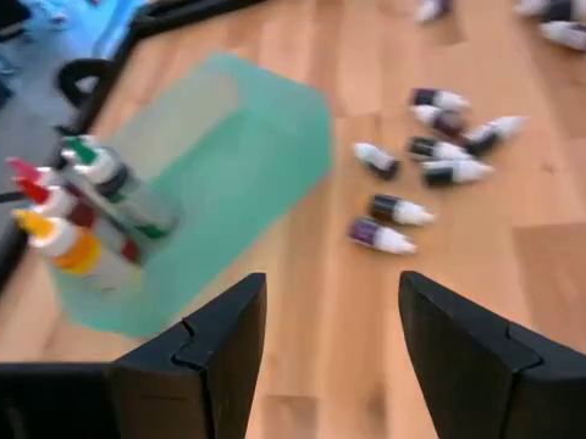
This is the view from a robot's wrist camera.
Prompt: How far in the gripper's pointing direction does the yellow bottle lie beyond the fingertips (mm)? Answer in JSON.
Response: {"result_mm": 167}

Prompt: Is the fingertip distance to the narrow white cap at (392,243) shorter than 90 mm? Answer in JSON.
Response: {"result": false}

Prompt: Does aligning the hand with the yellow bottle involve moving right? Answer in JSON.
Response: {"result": false}

